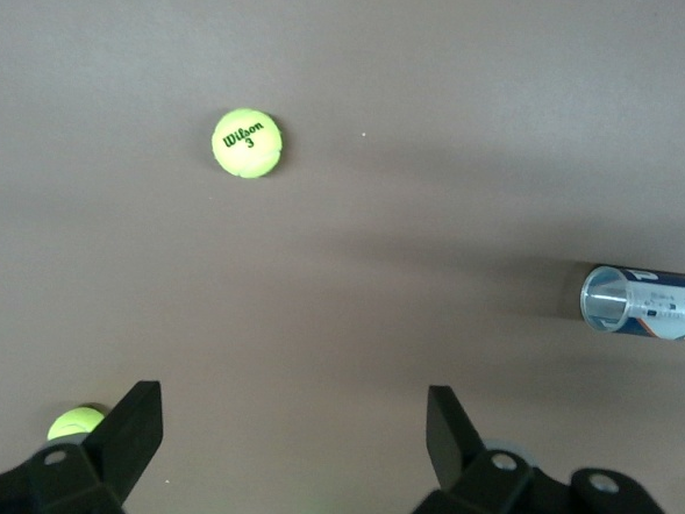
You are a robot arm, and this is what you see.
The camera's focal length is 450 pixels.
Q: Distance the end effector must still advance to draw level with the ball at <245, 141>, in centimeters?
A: Approx. 27.9 cm
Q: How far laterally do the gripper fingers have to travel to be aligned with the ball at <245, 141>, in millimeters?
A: 64 mm to the left
